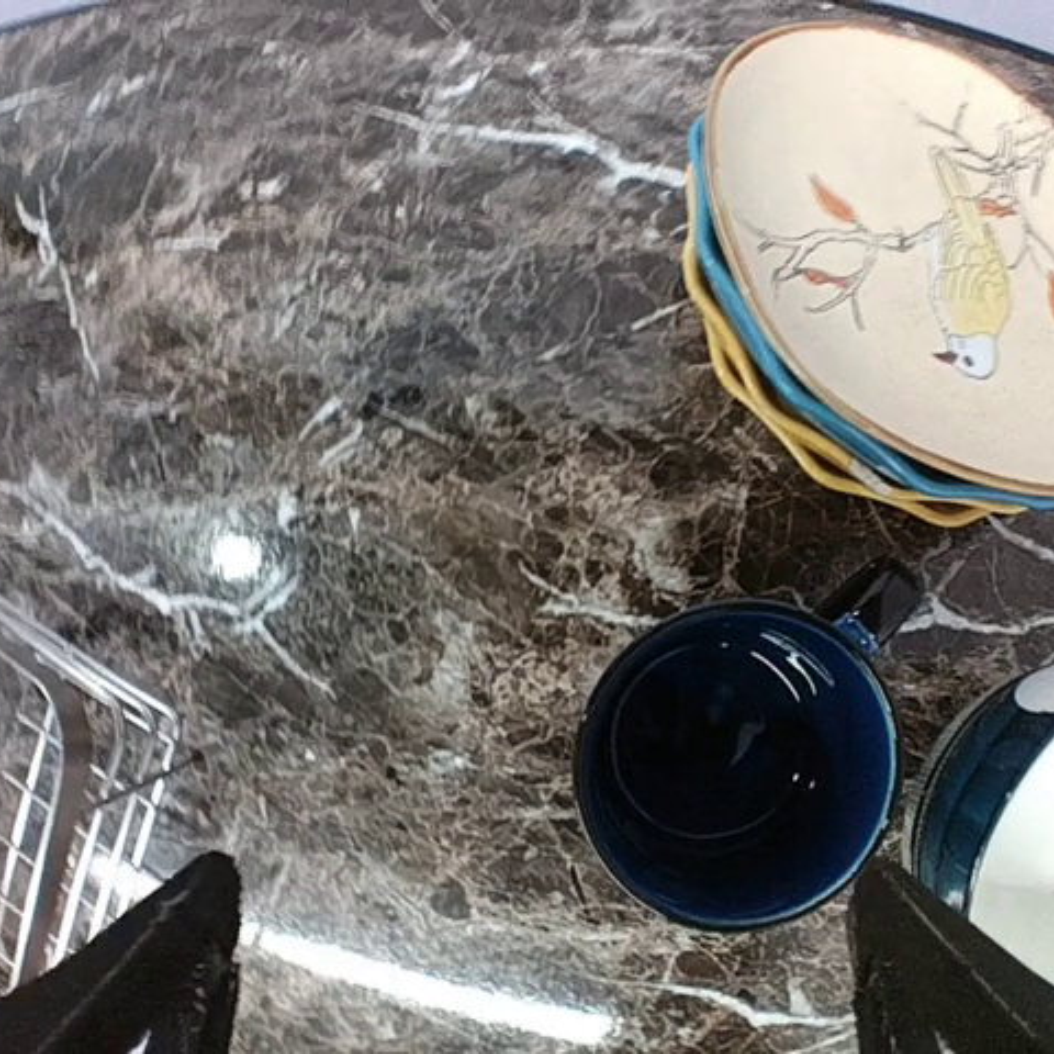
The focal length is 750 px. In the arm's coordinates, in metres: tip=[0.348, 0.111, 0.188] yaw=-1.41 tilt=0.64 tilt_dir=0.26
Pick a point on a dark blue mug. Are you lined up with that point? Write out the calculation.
Dark blue mug: at (736, 736)
Spot straight below the gripper: (577, 798)
Error right in the image ≈ 0.054 m
Error up in the image ≈ 0.008 m
Image right, in the arm's axes = (cos(yaw), sin(yaw)) = (cos(-1.41), sin(-1.41)) = (0.160, -0.987)
Image up, in the arm's axes = (-sin(yaw), cos(yaw)) = (0.987, 0.160)
Move = error right × image right + error up × image up = 0.054 × (0.160, -0.987) + 0.008 × (0.987, 0.160) = (0.017, -0.052) m
Goal = tip + move = (0.348, 0.111) + (0.017, -0.052) = (0.365, 0.059) m
Length of the move = √(0.017² + (-0.052)²) = 0.055 m
Lined up (within 0.02 m)? 0.055 ≥ 0.02, so no
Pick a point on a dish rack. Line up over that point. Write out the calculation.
Dish rack: at (16, 758)
Spot straight below the gripper: (577, 798)
Error right in the image ≈ -0.272 m
Error up in the image ≈ -0.019 m, after correcting for the viewing angle (in raw pixels, the point is above the landing spot)
Image right, in the arm's axes = (cos(yaw), sin(yaw)) = (cos(-1.41), sin(-1.41)) = (0.160, -0.987)
Image up, in the arm's axes = (-sin(yaw), cos(yaw)) = (0.987, 0.160)
Move = error right × image right + error up × image up = -0.272 × (0.160, -0.987) + (-0.019) × (0.987, 0.160) = (-0.062, 0.265) m
Goal = tip + move = (0.348, 0.111) + (-0.062, 0.265) = (0.286, 0.376) m
Length of the move = √((-0.062)² + 0.265²) = 0.272 m
Lined up before moving (within 0.02 m)? 0.272 ≥ 0.02, so no
